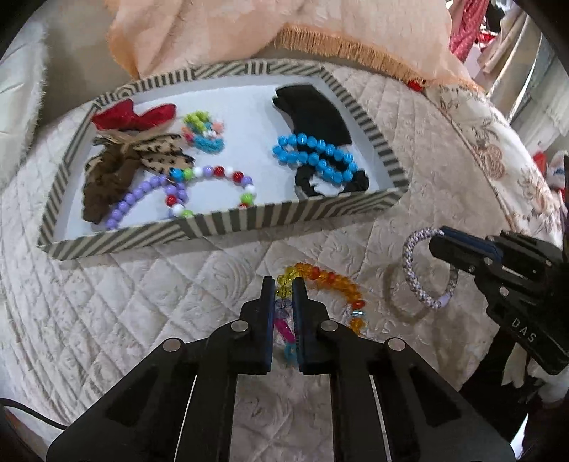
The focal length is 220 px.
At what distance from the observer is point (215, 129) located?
0.647 feet

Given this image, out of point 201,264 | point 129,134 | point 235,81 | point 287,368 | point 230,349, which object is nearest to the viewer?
point 230,349

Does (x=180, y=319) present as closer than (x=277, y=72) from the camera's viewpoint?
Yes

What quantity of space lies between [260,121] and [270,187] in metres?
0.09

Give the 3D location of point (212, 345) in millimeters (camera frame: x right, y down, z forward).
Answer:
(-25, 40, 68)

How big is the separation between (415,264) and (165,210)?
0.22 metres

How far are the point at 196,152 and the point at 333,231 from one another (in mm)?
145

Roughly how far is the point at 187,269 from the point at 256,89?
0.24 meters

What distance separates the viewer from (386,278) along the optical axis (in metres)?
0.16

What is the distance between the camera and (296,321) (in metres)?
0.09

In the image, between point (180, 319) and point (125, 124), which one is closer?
point (180, 319)

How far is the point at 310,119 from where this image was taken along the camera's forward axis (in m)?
0.19

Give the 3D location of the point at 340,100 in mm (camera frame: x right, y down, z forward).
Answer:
(74, -165, 231)

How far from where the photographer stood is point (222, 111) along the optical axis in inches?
8.70

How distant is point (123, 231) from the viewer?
116 mm

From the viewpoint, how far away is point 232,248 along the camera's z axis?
15.7cm

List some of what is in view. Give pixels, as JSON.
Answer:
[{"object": "rainbow bead bracelet", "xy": [331, 281]}]

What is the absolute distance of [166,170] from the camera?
167 mm
